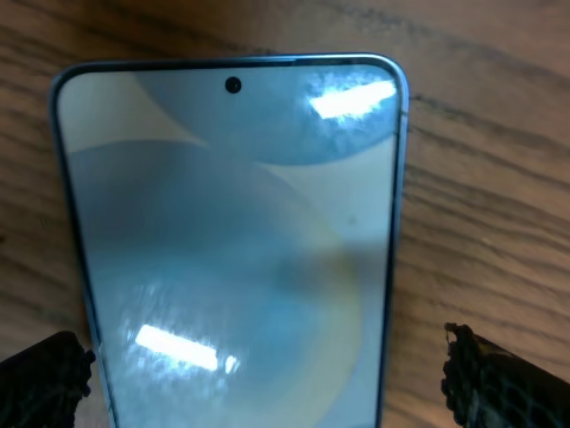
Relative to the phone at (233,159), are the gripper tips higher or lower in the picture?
Lower.

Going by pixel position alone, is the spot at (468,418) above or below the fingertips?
Below.

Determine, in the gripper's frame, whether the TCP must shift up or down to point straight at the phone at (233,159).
Up.

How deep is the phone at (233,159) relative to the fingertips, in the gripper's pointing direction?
12 millimeters.

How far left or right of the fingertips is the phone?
7 millimeters left.

